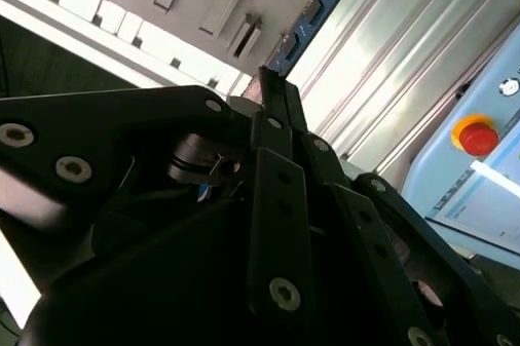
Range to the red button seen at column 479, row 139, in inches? Around 13.8 inches.
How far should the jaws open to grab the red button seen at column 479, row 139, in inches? Approximately 1.1 inches.
